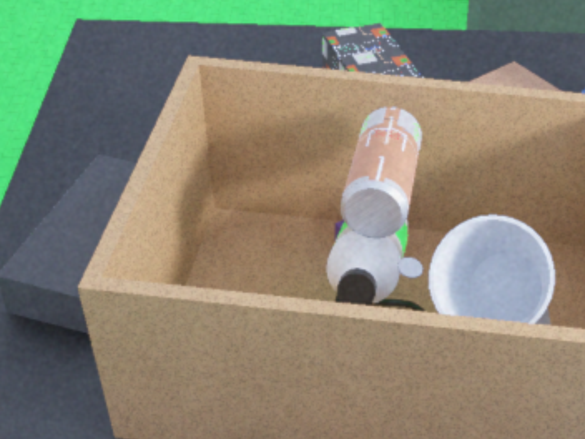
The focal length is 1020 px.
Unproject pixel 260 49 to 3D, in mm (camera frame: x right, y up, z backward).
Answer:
(-38, 208, -1270)

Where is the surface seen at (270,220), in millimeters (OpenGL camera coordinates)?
(-22, -1, -1024)

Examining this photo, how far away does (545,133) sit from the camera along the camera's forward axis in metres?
0.906

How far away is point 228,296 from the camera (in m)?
0.709

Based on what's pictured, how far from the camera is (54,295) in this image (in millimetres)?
899

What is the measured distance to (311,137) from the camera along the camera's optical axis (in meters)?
0.959

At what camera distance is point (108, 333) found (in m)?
0.747

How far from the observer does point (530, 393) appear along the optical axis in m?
0.708

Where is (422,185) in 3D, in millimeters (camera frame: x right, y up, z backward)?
(125, 33, -971)

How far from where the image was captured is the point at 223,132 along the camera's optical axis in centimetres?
97.5

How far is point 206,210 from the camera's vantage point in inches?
39.78

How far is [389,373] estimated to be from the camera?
721 mm
